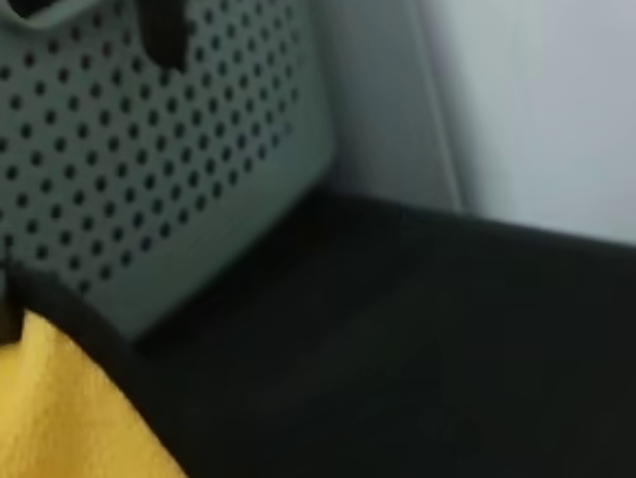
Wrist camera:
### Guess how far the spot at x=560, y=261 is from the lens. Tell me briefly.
Around 47.8 centimeters.

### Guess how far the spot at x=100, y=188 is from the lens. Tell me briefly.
Around 46.4 centimeters.

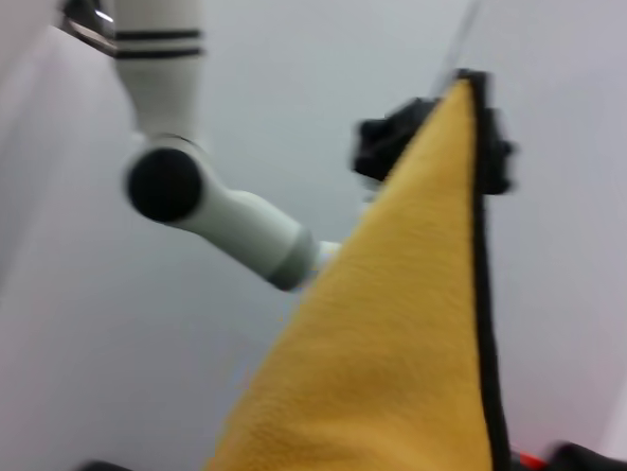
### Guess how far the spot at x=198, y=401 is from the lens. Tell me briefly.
Around 78.2 centimeters.

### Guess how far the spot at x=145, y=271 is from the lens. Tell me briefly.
Around 79.4 centimeters.

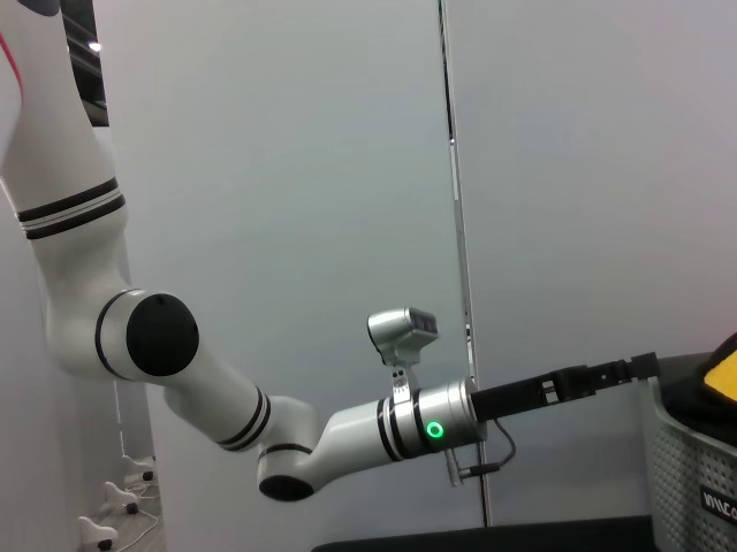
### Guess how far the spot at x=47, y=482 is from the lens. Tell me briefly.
Around 248.4 centimeters.

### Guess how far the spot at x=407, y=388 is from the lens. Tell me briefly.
Around 60.4 centimeters.

